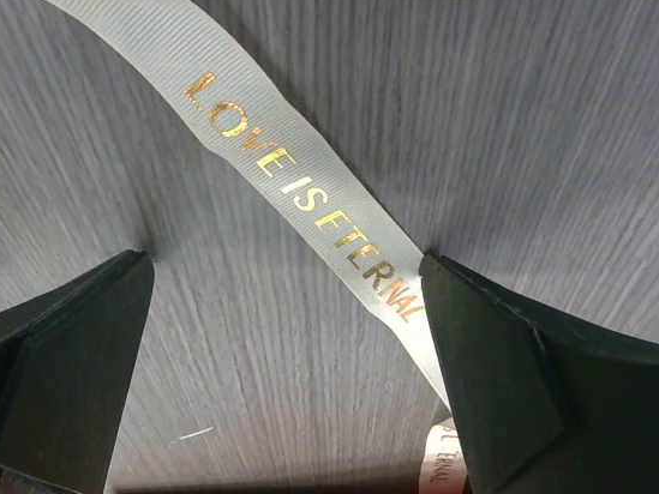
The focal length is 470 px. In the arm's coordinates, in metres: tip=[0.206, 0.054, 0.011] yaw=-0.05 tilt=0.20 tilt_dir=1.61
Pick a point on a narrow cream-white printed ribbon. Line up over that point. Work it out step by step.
Narrow cream-white printed ribbon: pixel (190, 59)
Where the gripper would land: (286, 258)
Offset right in the picture ~ -0.022 m
Offset up in the picture ~ 0.067 m
Picture right, in the arm's axes = (cos(yaw), sin(yaw)) = (cos(-0.05), sin(-0.05)) = (0.999, -0.050)
Picture up, in the arm's axes = (-sin(yaw), cos(yaw)) = (0.050, 0.999)
Move = offset right * picture right + offset up * picture up = -0.022 * (0.999, -0.050) + 0.067 * (0.050, 0.999) = (-0.019, 0.068) m
Target = tip + move = (0.206, 0.054) + (-0.019, 0.068) = (0.187, 0.122) m
Distance to move = sqrt((-0.019)**2 + 0.068**2) = 0.071 m
Already lined up (within 0.02 m)? 0.071 >= 0.02, so no
